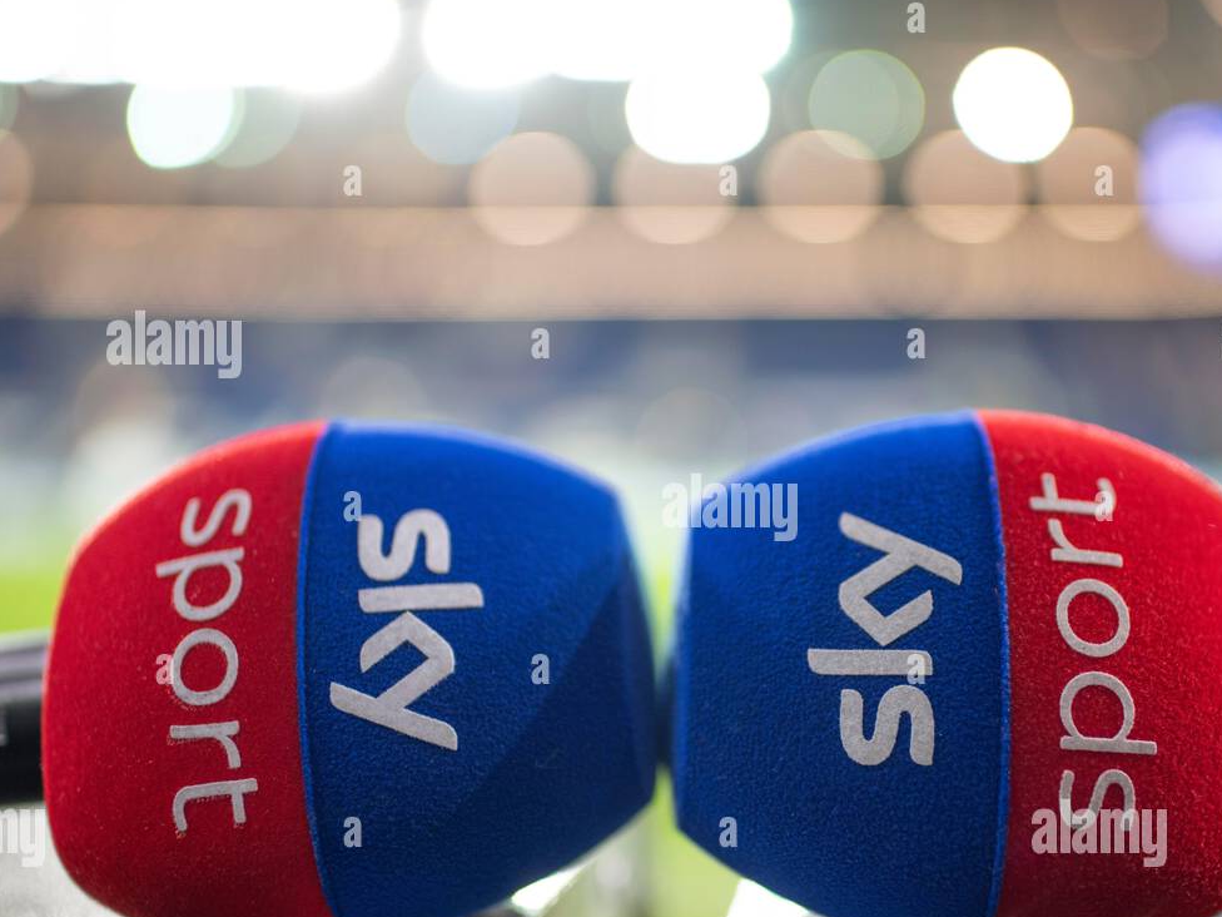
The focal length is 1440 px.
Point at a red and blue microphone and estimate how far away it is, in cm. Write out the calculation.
Pixel: (344, 687)
Endpoints: (46, 774), (637, 604)
Size in pixels = sqrt((637 - 46)**2 + (774 - 604)**2) = 615 px
Real size ~ 10.0 cm
Depth = focal length * real size / size in pixels = 1440 * 10.0 / 615 = 23.4 cm
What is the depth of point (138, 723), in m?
0.233
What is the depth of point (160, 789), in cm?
23.2
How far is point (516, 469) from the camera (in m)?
0.251
